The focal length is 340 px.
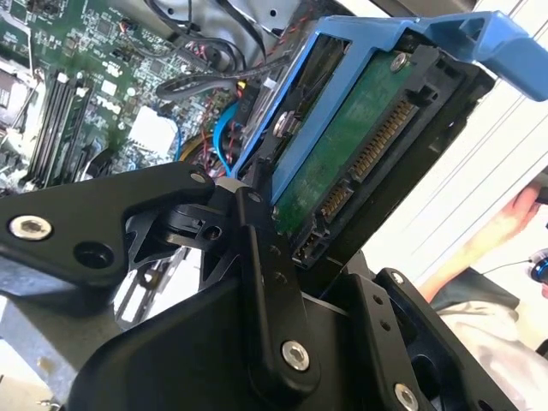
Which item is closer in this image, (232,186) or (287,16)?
(232,186)

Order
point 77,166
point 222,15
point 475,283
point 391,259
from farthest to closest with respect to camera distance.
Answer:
1. point 475,283
2. point 391,259
3. point 77,166
4. point 222,15

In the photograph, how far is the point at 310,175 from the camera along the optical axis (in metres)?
0.122

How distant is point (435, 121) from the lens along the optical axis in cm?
8.8

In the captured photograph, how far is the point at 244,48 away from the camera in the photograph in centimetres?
35.6

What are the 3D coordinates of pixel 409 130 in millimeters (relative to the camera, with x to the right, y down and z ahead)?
(37, -20, 91)

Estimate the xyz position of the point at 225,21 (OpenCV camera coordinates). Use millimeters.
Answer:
(-48, -186, 344)

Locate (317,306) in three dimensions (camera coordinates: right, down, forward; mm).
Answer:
(12, 29, 95)

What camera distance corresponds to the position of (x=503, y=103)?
38.7cm

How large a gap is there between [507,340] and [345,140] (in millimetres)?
964

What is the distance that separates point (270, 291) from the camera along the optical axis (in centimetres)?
7.7

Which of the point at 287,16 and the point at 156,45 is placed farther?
the point at 156,45

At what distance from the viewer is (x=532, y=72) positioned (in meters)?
0.077

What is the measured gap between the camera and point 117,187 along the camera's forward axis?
0.285 feet

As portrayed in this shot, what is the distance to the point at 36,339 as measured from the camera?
0.061 metres

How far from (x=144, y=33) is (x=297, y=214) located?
31.5cm

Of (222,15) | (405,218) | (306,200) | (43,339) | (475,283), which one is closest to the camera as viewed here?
(43,339)

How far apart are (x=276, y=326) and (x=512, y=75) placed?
0.078 metres

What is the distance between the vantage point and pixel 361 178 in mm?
101

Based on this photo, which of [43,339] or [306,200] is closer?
[43,339]

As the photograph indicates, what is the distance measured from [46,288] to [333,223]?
76mm

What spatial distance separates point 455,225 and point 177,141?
388mm

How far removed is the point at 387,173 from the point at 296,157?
4.6 centimetres
